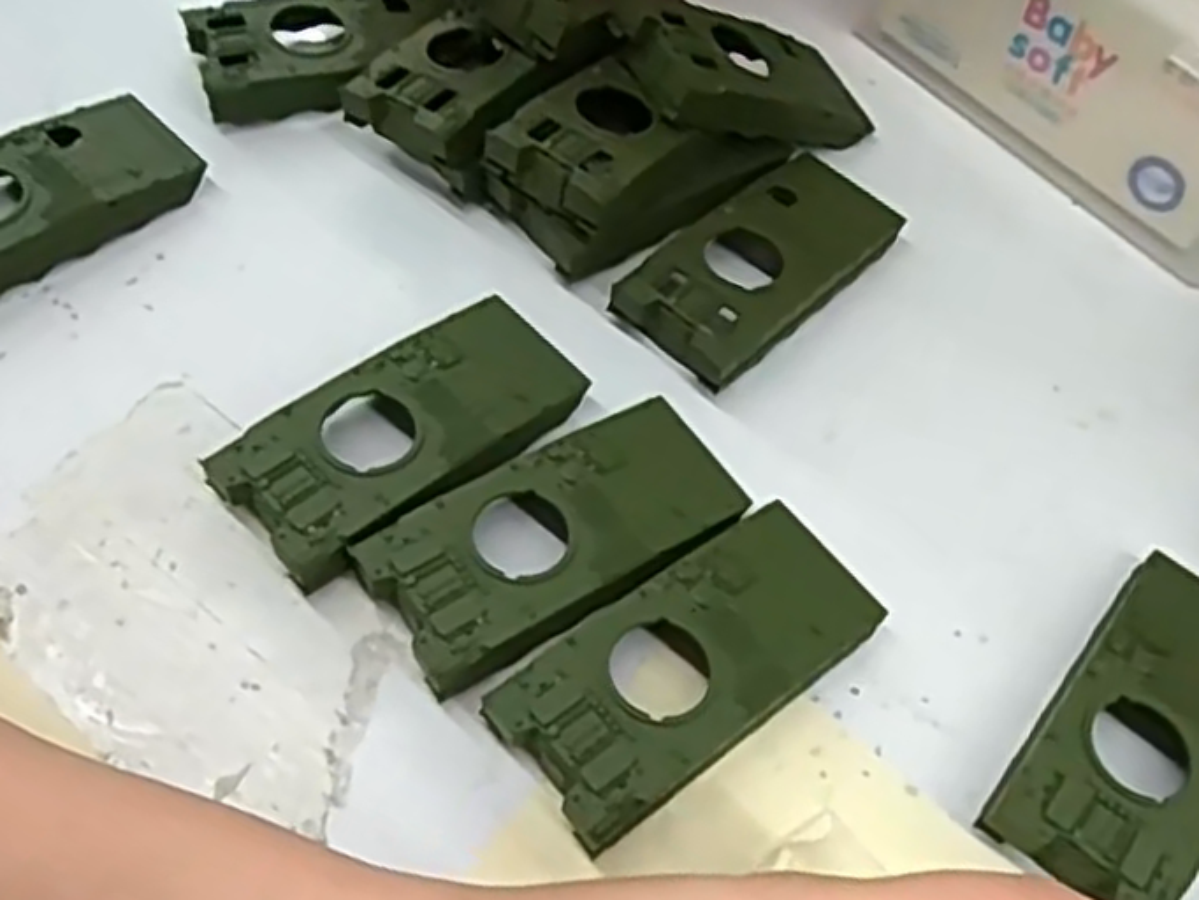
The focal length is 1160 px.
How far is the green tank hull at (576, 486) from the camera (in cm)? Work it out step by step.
Opposite edges: (412, 647), (718, 460)
Real span ≈ 9.8 cm
Span in pixels = √((718 - 412)² + (647 - 460)²) = 359 px
Distance from the camera = focal length · real span / span in pixels = 1160 · 9.8 / 359 = 31.7 cm
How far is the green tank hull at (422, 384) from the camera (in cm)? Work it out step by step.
Opposite edges: (263, 525), (542, 337)
Real span ≈ 9.7 cm
Span in pixels = √((542 - 263)² + (525 - 337)²) = 336 px
Distance from the camera = focal length · real span / span in pixels = 1160 · 9.7 / 336 = 33.5 cm
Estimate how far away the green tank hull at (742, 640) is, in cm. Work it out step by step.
Opposite edges: (543, 772), (829, 550)
Real span ≈ 9.5 cm
Span in pixels = √((829 - 543)² + (772 - 550)²) = 362 px
Distance from the camera = focal length · real span / span in pixels = 1160 · 9.5 / 362 = 30.4 cm
